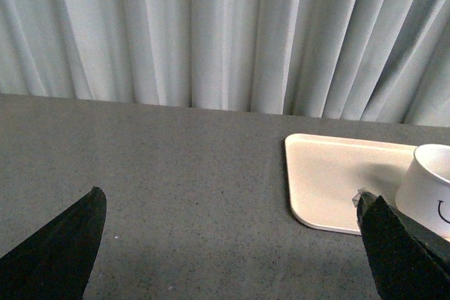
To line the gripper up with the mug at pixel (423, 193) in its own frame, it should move 243 millimeters right and 163 millimeters down.
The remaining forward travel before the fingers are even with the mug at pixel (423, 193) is 189 millimeters.
